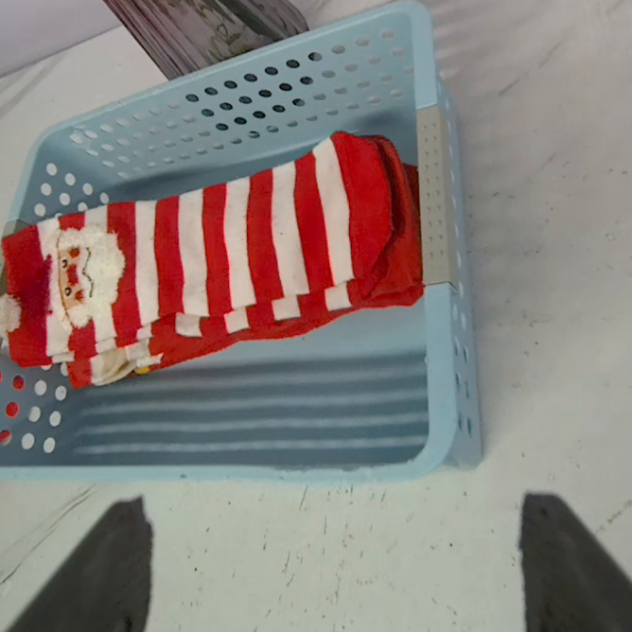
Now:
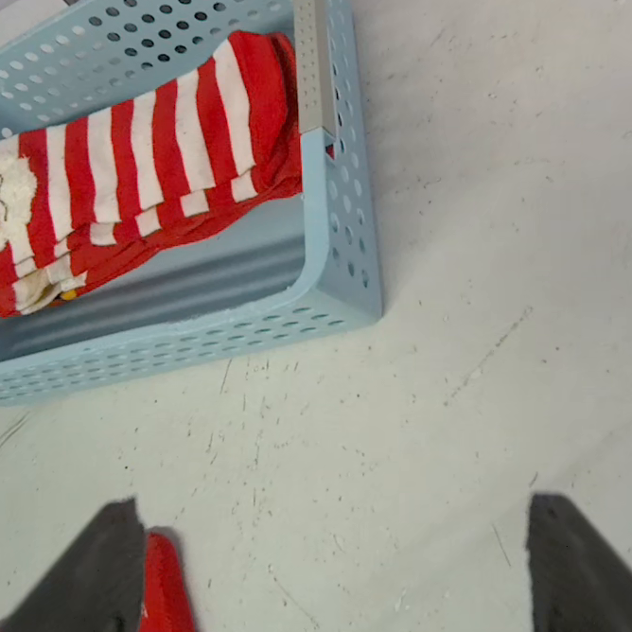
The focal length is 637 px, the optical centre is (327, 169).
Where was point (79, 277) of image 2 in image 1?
[155, 356]
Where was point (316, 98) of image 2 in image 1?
[442, 247]
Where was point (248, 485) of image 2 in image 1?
[326, 618]
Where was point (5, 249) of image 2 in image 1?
[88, 325]
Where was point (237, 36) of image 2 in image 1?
[341, 136]
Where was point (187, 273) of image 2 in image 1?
[265, 370]
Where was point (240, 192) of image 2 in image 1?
[334, 302]
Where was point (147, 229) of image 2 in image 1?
[234, 327]
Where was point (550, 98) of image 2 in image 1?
out of view
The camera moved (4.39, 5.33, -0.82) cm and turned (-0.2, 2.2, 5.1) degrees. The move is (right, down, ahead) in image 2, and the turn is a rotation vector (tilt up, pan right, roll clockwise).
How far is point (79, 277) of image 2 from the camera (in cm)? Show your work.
Match in image 1: (155, 356)
Lens distortion: small, but non-square pixels can throw off triangulation
Depth by eye: about 40.1 cm
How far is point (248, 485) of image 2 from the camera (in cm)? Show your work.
Match in image 1: (326, 618)
Lens distortion: small, but non-square pixels can throw off triangulation
Depth by eye: about 30.9 cm
